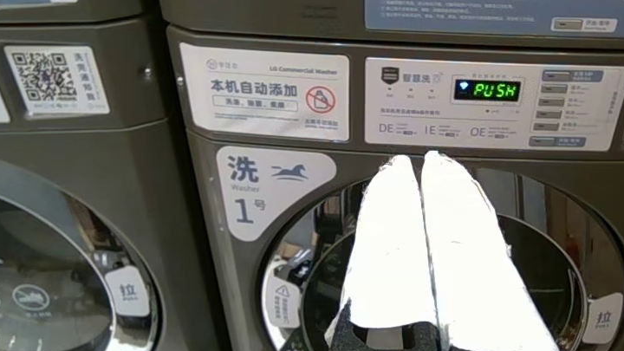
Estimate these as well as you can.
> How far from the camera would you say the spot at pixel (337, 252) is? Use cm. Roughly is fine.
76
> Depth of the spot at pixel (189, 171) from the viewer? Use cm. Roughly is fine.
81
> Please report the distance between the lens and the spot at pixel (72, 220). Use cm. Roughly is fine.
82
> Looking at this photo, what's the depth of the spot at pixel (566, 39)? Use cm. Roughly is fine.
55
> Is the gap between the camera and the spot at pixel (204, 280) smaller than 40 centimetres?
no
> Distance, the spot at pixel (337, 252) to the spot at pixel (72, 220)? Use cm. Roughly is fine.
37
